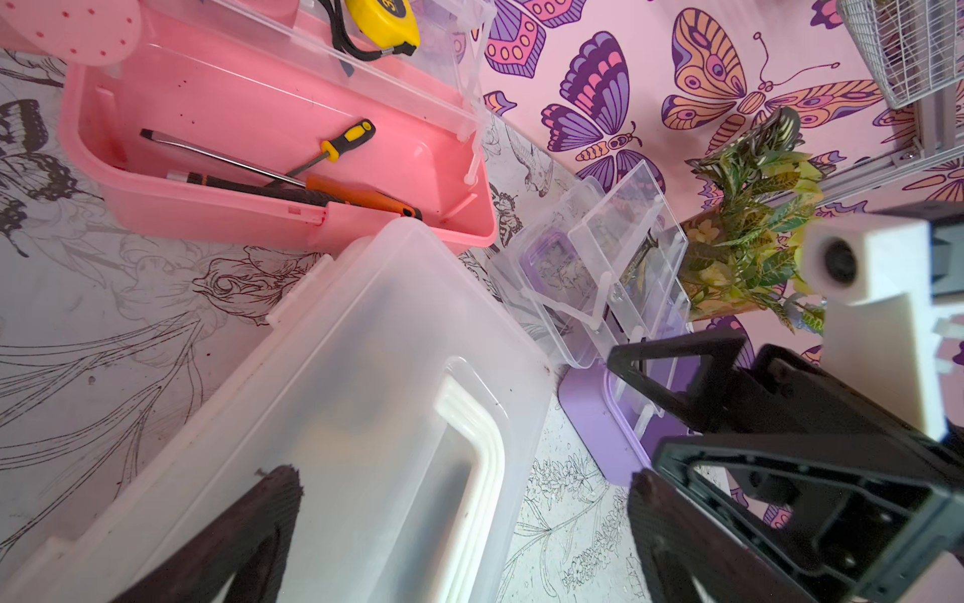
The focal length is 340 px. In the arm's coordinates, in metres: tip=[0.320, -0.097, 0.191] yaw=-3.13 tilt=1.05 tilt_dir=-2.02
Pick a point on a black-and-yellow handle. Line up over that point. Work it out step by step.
Black-and-yellow handle: at (359, 132)
Going straight down, the gripper lands at: (377, 476)
Offset right in the image ~ -0.002 m
Offset up in the image ~ 0.269 m
Image right, in the arm's axes = (cos(yaw), sin(yaw)) = (cos(-3.13), sin(-3.13)) = (-1.000, -0.012)
Image up, in the arm's axes = (-sin(yaw), cos(yaw)) = (0.012, -1.000)
Move = offset right * image right + offset up * image up = -0.002 * (-1.000, -0.012) + 0.269 * (0.012, -1.000) = (0.005, -0.269) m
Goal = tip + move = (0.320, -0.097) + (0.005, -0.269) = (0.325, -0.366) m
Distance to move = sqrt(0.005**2 + (-0.269)**2) = 0.269 m
Lined up before moving (within 0.02 m)? 0.269 >= 0.02, so no
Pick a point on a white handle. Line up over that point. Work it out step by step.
White handle: at (460, 409)
Going straight down, the gripper lands at: (377, 476)
Offset right in the image ~ 0.036 m
Offset up in the image ~ 0.028 m
Image right, in the arm's axes = (cos(yaw), sin(yaw)) = (cos(-3.13), sin(-3.13)) = (-1.000, -0.012)
Image up, in the arm's axes = (-sin(yaw), cos(yaw)) = (0.012, -1.000)
Move = offset right * image right + offset up * image up = 0.036 * (-1.000, -0.012) + 0.028 * (0.012, -1.000) = (-0.036, -0.028) m
Goal = tip + move = (0.320, -0.097) + (-0.036, -0.028) = (0.284, -0.125) m
Distance to move = sqrt((-0.036)**2 + (-0.028)**2) = 0.046 m
Lined up before moving (within 0.02 m)? 0.046 >= 0.02, so no
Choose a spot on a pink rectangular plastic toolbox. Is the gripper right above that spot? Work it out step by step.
Pink rectangular plastic toolbox: at (196, 86)
Going straight down, the gripper lands at: (377, 476)
Offset right in the image ~ -0.120 m
Offset up in the image ~ 0.243 m
Image right, in the arm's axes = (cos(yaw), sin(yaw)) = (cos(-3.13), sin(-3.13)) = (-1.000, -0.012)
Image up, in the arm's axes = (-sin(yaw), cos(yaw)) = (0.012, -1.000)
Move = offset right * image right + offset up * image up = -0.120 * (-1.000, -0.012) + 0.243 * (0.012, -1.000) = (0.123, -0.242) m
Goal = tip + move = (0.320, -0.097) + (0.123, -0.242) = (0.443, -0.339) m
Distance to move = sqrt(0.123**2 + (-0.242)**2) = 0.271 m
Lined up (within 0.02 m)? 0.271 >= 0.02, so no
